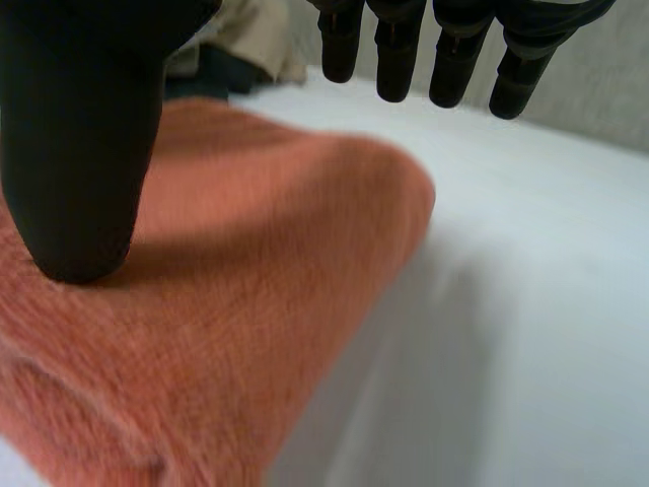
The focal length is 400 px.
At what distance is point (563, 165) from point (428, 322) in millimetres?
316

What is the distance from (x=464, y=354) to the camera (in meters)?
0.172

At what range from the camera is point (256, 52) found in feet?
1.550

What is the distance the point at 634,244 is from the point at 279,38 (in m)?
0.429

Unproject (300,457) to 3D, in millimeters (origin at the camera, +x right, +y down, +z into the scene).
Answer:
(-7, 71, 130)

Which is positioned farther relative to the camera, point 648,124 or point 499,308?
point 648,124

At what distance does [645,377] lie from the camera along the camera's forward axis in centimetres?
17.0

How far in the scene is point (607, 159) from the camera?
448 millimetres

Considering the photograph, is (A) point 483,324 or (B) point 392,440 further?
(A) point 483,324

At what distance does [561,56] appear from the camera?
49.9 centimetres

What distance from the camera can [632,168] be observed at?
1.404ft

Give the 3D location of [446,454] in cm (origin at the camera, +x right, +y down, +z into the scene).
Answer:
(4.3, 7.2, 13.4)

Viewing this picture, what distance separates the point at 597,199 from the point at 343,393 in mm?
305

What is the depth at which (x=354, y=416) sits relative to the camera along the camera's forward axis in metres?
0.143

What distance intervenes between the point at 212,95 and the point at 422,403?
1.184 feet

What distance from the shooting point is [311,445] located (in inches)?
5.24

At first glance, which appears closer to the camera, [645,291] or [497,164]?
[645,291]

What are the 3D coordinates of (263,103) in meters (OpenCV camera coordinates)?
(-0.068, -0.159, 0.466)

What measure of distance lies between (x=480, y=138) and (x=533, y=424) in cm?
37.4

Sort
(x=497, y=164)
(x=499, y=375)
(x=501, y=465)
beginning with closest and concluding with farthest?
(x=501, y=465) → (x=499, y=375) → (x=497, y=164)

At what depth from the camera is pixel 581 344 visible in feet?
0.600

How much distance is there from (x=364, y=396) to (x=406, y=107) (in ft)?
1.549

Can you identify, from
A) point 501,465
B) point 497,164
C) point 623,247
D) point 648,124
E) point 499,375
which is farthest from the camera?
point 648,124
